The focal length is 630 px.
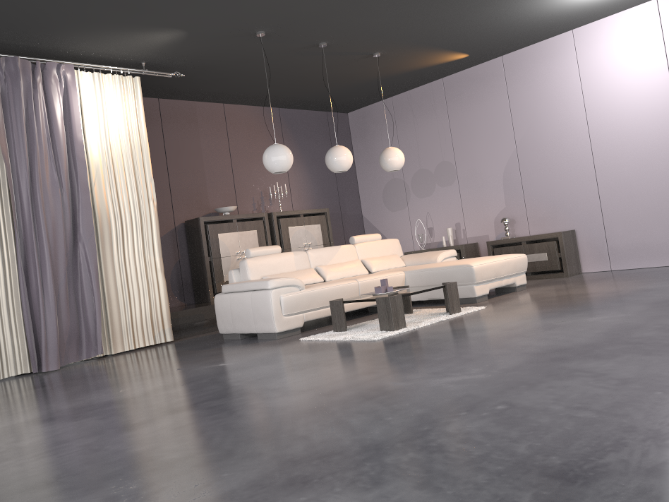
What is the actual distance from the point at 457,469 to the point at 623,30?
6868mm

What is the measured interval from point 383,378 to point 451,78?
6.61 metres

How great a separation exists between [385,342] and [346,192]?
5996mm

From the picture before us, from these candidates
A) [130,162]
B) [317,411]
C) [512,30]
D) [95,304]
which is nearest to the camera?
[317,411]

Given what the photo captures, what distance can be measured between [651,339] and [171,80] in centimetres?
605

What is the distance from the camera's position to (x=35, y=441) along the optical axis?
9.84 feet

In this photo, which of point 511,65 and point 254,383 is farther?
point 511,65

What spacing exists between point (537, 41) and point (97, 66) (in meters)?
5.29

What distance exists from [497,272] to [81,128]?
4359 mm

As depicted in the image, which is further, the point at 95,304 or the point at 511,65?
the point at 511,65

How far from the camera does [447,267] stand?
249 inches

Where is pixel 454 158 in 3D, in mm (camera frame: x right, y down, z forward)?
(1752, -1346, 9022)

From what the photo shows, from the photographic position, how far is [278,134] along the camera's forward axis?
9.40m

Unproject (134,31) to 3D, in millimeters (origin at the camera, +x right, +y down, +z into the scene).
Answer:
(-1873, -2055, 5802)

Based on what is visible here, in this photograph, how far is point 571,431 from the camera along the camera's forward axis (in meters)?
2.03

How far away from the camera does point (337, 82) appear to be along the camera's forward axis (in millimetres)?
8479

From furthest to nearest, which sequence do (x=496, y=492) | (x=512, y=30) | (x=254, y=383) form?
1. (x=512, y=30)
2. (x=254, y=383)
3. (x=496, y=492)

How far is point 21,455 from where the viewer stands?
9.13 ft

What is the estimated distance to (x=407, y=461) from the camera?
1976mm

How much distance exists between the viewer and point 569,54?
7.62 m

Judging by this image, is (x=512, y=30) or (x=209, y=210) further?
(x=209, y=210)

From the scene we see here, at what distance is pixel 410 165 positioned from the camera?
9612 mm

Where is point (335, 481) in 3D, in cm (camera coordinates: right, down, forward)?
(0, 69, 189)
